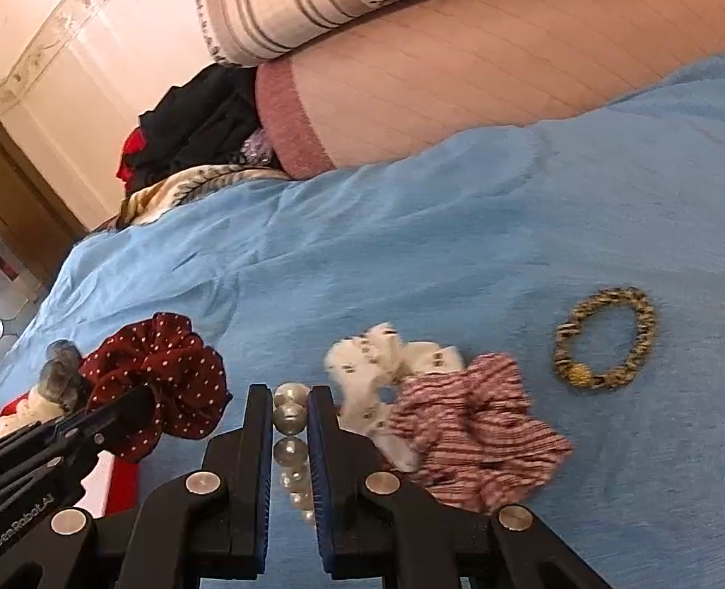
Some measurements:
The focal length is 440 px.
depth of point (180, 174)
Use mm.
approximately 662 millimetres
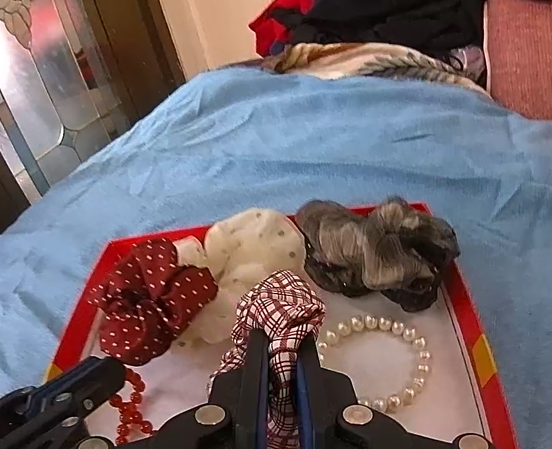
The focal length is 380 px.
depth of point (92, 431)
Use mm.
approximately 191 millimetres
